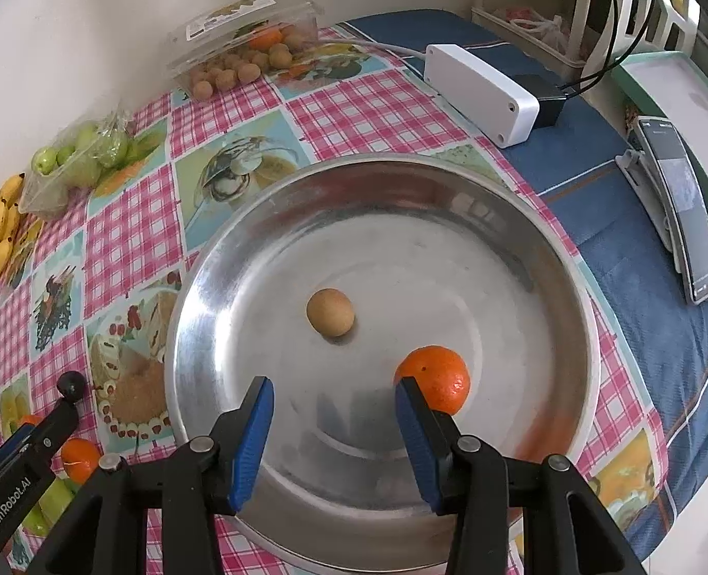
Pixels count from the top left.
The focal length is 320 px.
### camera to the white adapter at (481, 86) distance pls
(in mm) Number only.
198

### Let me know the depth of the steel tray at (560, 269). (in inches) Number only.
5.7

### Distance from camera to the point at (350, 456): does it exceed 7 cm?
yes

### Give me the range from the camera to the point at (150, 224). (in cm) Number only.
22.8

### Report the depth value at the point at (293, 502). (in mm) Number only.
136

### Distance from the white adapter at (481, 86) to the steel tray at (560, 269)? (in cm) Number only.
15.8

